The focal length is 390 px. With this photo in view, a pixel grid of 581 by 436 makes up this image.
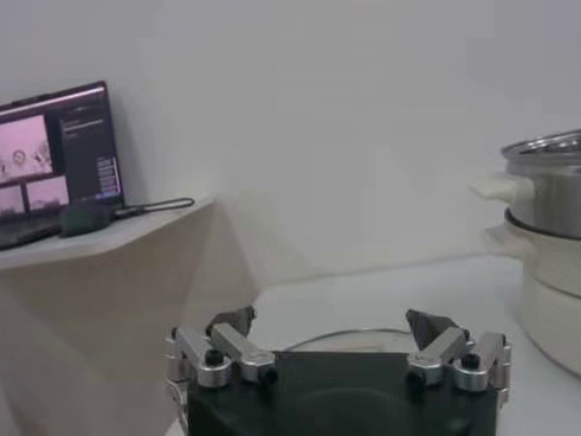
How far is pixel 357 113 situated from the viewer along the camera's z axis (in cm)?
71.7

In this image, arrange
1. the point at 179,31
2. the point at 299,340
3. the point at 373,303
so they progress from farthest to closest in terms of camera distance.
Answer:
1. the point at 179,31
2. the point at 373,303
3. the point at 299,340

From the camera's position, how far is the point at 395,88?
694mm

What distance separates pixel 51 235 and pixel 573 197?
0.68m

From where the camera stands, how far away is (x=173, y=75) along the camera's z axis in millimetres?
783

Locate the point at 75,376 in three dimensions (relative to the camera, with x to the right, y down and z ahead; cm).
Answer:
(-52.9, 38.9, 98.7)

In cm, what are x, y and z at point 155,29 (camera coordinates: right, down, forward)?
(-26.1, -36.7, 77.3)

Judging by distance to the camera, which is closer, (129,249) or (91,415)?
(129,249)

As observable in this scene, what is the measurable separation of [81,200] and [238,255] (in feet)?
1.12

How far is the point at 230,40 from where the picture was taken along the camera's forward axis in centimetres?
74.5

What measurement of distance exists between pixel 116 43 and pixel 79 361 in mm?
737

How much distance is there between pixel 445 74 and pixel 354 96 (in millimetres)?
165

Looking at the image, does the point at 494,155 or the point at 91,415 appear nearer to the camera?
the point at 494,155

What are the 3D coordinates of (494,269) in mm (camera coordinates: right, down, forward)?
(348, 88, 640)

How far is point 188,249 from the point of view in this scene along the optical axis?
2.783ft

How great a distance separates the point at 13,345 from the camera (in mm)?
1008

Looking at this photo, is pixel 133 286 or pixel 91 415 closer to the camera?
pixel 133 286

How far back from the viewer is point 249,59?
29.26 inches

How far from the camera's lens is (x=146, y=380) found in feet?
3.09

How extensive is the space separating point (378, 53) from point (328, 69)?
93 mm

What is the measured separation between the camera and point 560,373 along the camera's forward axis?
373 millimetres

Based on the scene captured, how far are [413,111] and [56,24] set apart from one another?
0.74 metres

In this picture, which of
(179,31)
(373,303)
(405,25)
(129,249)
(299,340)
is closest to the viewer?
(299,340)
